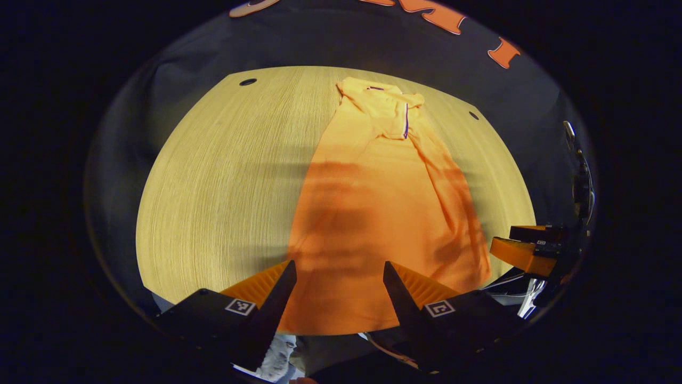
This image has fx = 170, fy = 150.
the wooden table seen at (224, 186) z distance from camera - 22.6 cm
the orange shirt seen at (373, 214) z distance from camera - 24.0 cm
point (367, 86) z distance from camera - 40.5 cm
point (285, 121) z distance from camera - 30.3 cm
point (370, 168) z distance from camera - 27.3 cm
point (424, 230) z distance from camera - 23.9 cm
